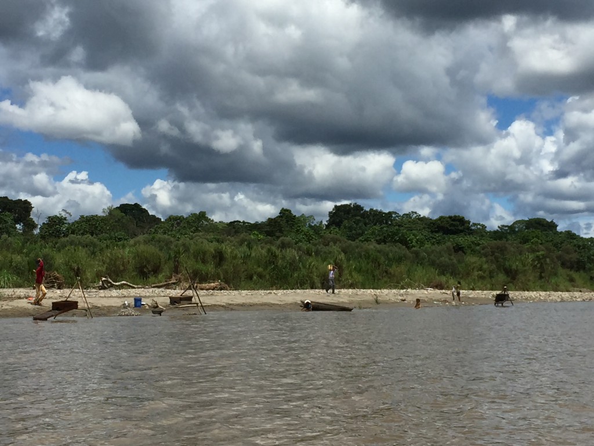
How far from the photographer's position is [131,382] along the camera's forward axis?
11.8m

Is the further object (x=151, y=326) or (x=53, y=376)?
(x=151, y=326)

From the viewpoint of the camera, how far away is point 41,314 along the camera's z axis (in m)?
22.1

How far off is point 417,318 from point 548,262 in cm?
3103

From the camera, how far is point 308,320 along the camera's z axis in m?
25.3

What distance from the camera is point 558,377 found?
12922 mm

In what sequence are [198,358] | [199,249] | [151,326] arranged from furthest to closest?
1. [199,249]
2. [151,326]
3. [198,358]

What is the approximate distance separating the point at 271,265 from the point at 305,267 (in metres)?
2.41

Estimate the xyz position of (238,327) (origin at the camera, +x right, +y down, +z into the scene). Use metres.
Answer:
(-1.98, 3.56, 21.61)

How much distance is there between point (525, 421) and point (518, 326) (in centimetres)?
1670

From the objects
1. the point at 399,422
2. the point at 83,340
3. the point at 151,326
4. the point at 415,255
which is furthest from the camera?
the point at 415,255

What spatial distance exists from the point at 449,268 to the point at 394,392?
37769 mm

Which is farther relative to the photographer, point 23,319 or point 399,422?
point 23,319

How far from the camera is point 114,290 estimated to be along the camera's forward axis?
31.3 metres

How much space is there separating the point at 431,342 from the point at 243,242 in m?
33.7

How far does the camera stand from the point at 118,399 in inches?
408

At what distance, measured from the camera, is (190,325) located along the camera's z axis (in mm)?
22266

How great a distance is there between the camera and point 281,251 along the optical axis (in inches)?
1548

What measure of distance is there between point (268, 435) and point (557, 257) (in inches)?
2179

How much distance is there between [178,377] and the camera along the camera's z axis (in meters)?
12.4

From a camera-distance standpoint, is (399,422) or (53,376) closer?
(399,422)

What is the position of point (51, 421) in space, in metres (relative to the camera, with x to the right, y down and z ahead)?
(-3.41, 2.76, 8.81)

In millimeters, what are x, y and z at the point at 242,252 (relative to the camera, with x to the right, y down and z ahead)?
(-3235, 1729, 37469)
